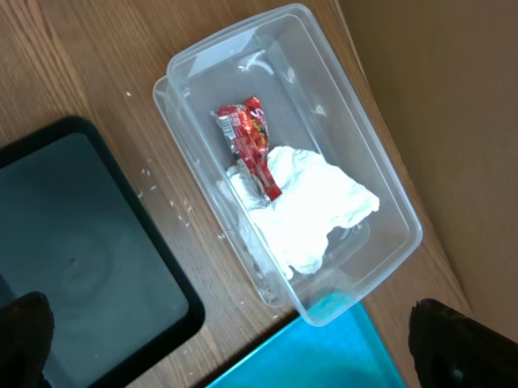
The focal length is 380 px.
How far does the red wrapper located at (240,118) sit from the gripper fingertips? 39 centimetres.
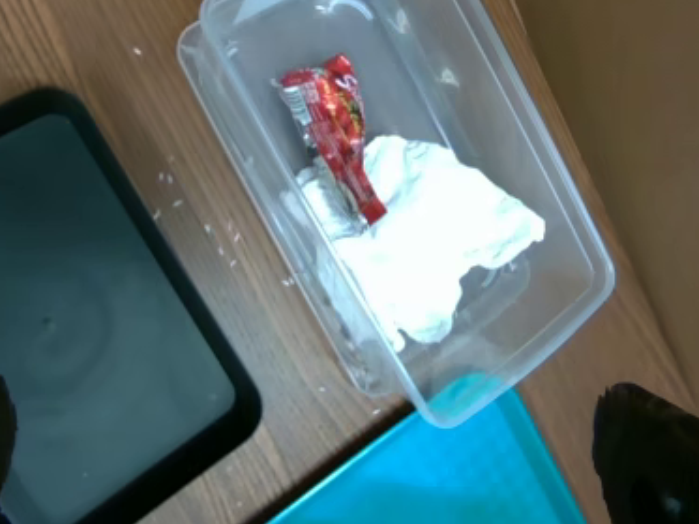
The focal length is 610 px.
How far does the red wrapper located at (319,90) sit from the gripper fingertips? 39 centimetres.
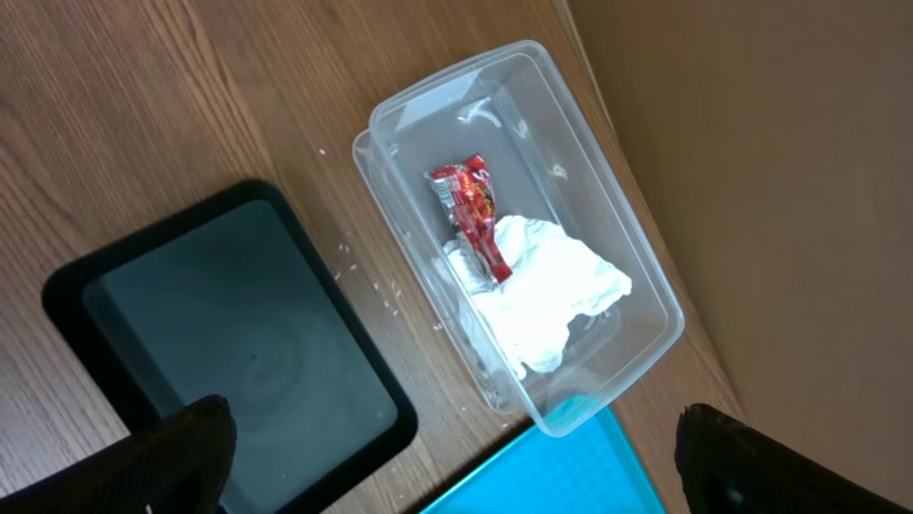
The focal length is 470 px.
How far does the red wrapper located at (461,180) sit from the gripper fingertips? 39 centimetres.
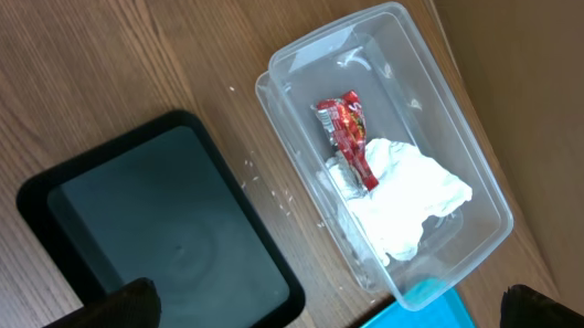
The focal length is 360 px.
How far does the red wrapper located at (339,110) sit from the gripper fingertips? 39 centimetres.
